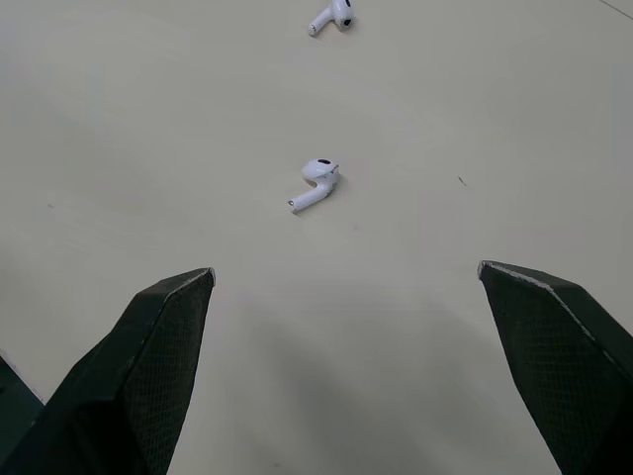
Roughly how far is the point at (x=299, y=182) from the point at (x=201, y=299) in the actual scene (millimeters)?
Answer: Straight line: 102 mm.
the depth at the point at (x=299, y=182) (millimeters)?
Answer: Somewhere near 186 mm.
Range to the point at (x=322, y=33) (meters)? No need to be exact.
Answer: It's roughly 0.23 m from the lens.
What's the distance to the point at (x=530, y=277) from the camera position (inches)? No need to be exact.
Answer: Estimated at 3 in.
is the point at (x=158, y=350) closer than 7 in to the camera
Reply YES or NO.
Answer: YES.
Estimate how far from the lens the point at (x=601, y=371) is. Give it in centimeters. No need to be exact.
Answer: Close to 6 cm.
